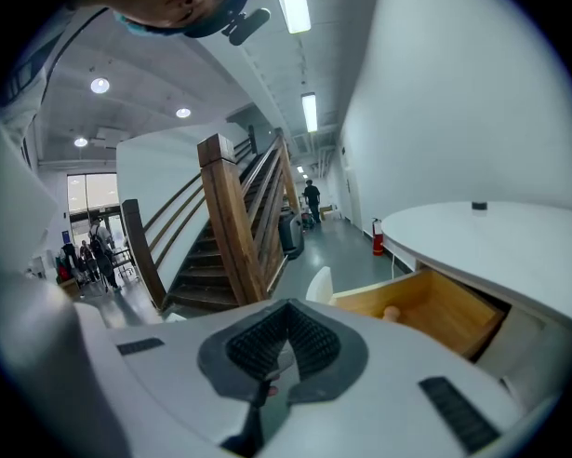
(1) Please identify which of the spot at <365, 131> and the spot at <361, 174> is nearest the camera.
Solution: the spot at <365, 131>
(2) Is the spot at <179, 222> less than 300 centimetres out from the lens?
Solution: yes
(3) Any idea how far the spot at <168, 236> is from the spot at <179, 222>?
Solution: 28 centimetres
(4) What is the distance between the camera and the spot at <168, 236>?
Solution: 155 centimetres
(5) Depth reading at the spot at <406, 150>?
Solution: 78 centimetres
